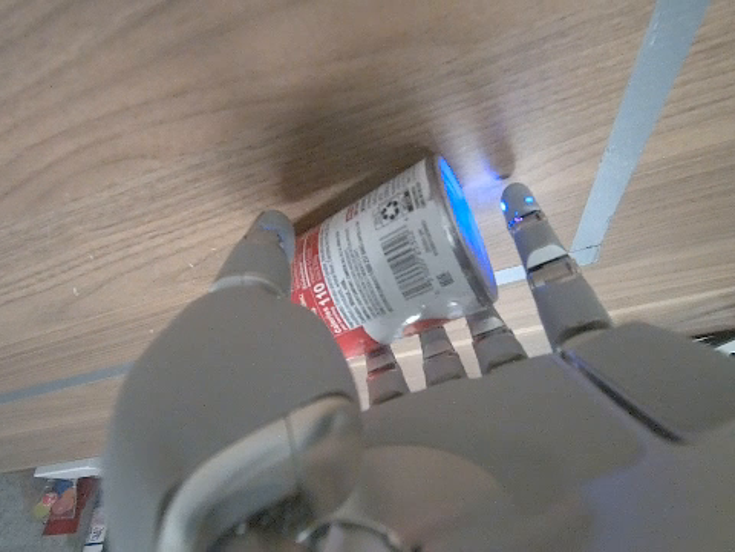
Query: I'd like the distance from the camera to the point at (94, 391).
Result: 13.5 inches
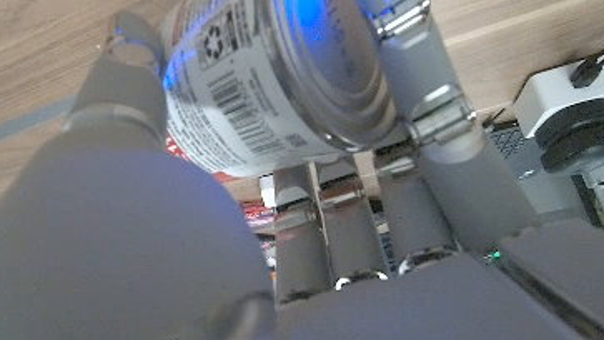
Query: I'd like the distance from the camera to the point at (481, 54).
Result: 15.8 inches
